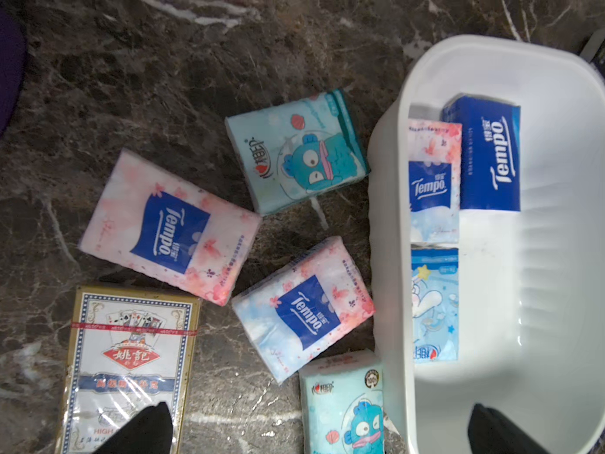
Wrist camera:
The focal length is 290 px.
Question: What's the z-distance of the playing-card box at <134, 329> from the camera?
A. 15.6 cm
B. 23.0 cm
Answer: A

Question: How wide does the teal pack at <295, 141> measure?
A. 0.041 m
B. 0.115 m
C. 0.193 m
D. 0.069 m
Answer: D

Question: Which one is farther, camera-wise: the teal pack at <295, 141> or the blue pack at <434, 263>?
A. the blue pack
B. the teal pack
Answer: A

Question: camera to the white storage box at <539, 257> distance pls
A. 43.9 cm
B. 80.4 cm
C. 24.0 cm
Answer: C

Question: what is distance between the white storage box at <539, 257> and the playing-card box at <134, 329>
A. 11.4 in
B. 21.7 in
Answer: A

